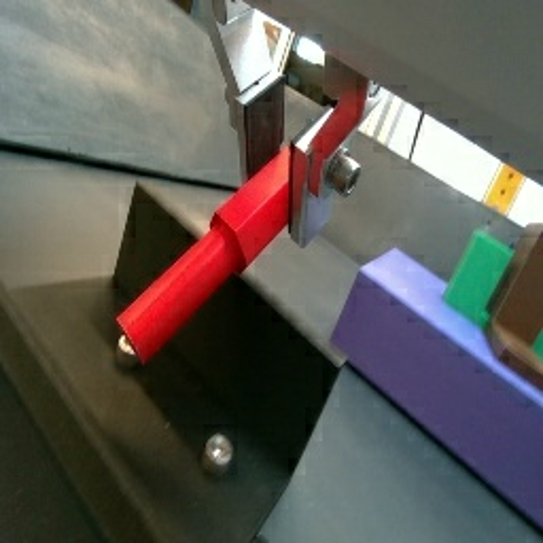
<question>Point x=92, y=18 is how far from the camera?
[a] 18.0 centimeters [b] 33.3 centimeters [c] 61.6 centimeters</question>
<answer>b</answer>
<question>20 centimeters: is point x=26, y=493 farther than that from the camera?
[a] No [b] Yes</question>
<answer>a</answer>
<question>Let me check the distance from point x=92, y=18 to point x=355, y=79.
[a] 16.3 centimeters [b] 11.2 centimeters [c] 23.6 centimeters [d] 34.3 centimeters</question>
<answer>d</answer>
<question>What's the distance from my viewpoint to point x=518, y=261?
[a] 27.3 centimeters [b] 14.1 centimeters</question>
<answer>a</answer>
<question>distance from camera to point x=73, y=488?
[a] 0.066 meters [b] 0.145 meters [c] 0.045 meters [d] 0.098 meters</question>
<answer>d</answer>
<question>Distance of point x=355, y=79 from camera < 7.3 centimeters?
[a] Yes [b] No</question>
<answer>b</answer>
